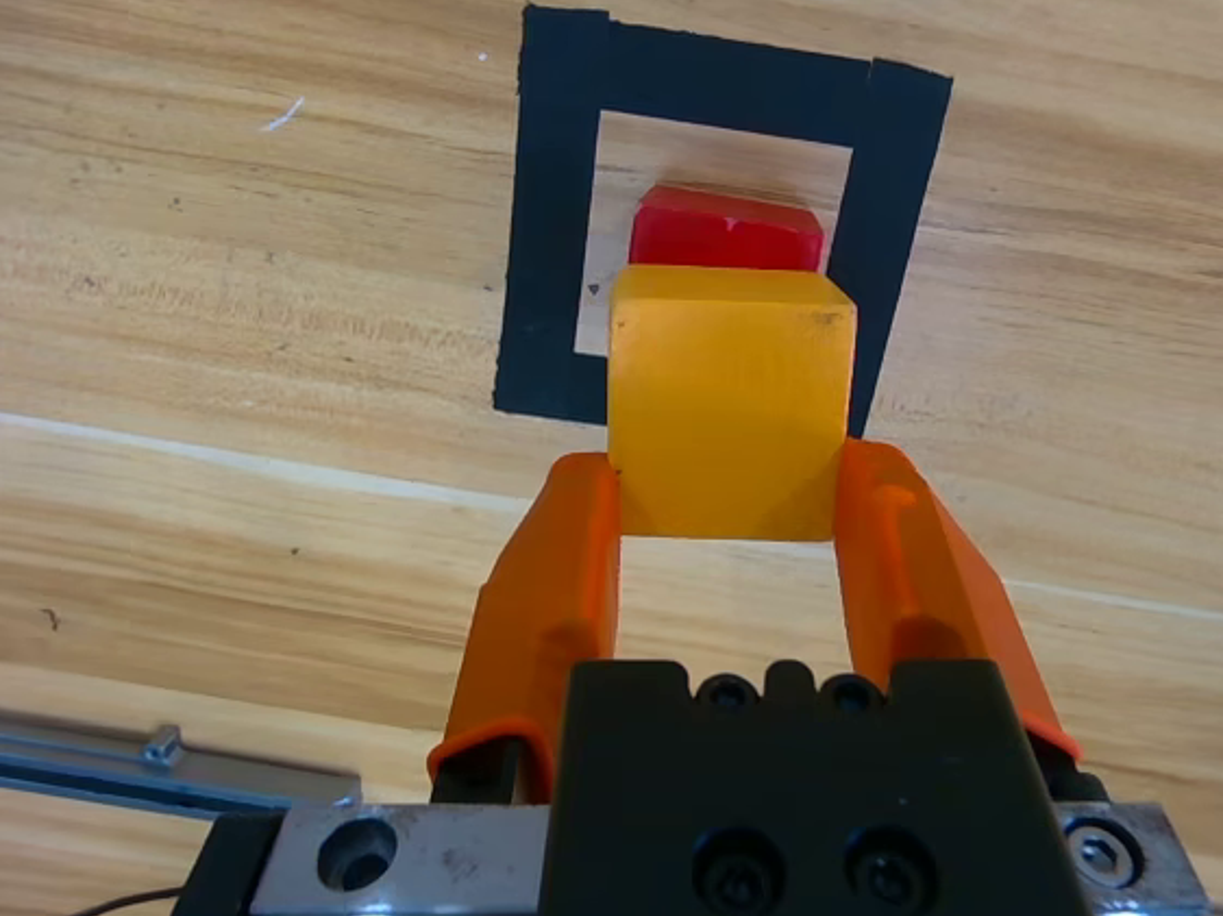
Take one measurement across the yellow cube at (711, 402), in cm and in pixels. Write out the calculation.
Physical size ≈ 4.0 cm
Endpoints: (610, 399), (847, 407)
Apparent size = √((847 - 610)² + (407 - 399)²) = 237 px
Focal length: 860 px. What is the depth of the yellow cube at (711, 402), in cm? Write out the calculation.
Distance from the camera = focal length · physical size / apparent size = 860 · 4.0 / 237 = 14.5 cm
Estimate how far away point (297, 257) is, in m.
0.225
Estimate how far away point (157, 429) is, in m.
0.245
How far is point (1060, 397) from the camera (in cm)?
22.8
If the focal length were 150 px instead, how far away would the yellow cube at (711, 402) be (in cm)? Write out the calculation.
Distance from the camera = focal length · physical size / apparent size = 150 · 4.0 / 237 = 2.5 cm
